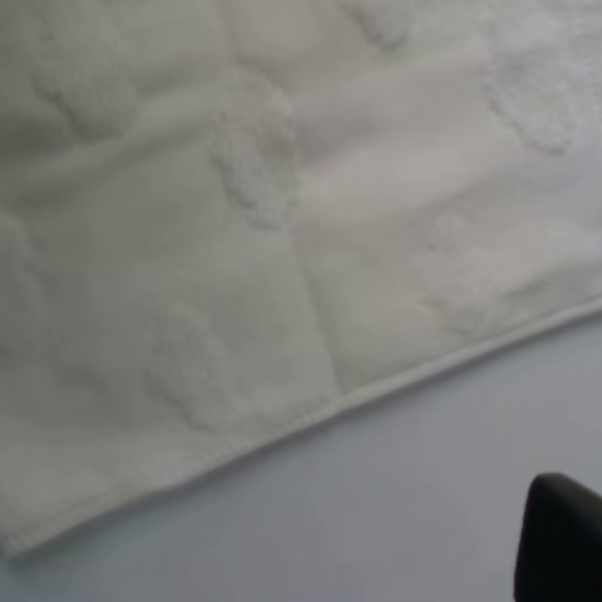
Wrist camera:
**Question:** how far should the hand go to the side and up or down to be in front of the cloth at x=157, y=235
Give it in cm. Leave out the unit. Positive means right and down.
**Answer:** [-1.4, -0.5]

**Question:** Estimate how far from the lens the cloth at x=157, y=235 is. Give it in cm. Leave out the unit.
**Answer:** 22.9

